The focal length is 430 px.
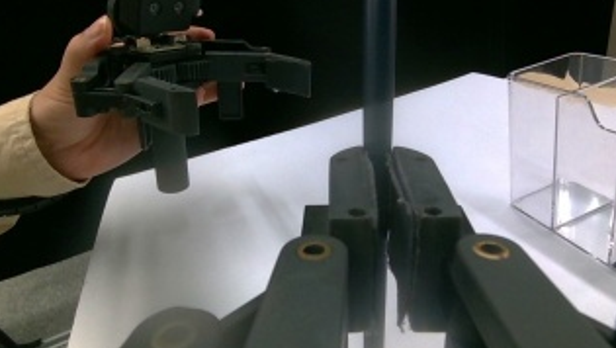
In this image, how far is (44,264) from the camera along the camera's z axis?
4.872 feet

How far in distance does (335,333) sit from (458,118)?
443mm

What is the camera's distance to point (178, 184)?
328 millimetres

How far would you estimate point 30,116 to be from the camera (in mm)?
291

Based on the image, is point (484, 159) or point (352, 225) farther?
point (484, 159)

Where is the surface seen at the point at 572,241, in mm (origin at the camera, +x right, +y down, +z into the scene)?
(166, 43, 255)

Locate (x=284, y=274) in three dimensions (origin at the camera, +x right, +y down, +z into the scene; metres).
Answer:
(-0.003, 0.015, 0.065)

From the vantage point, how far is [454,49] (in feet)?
3.492

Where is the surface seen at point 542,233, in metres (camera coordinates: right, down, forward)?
(0.156, 0.040, 0.271)

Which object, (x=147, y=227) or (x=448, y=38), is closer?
(x=147, y=227)

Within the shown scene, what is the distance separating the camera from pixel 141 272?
0.338 meters

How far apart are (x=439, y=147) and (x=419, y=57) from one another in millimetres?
729

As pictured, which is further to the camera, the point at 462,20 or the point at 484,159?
the point at 462,20

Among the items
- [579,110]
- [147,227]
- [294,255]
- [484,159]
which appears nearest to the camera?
[294,255]

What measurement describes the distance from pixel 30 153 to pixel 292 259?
28.9cm

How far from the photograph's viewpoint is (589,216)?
0.768ft

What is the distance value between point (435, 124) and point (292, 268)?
422mm

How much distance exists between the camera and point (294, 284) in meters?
0.062

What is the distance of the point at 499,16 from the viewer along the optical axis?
104.2 centimetres

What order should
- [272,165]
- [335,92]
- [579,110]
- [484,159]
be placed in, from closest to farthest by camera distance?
[579,110], [484,159], [272,165], [335,92]

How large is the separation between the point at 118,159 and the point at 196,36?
109 mm

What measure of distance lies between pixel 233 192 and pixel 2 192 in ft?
0.581

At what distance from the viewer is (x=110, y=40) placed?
0.281 meters
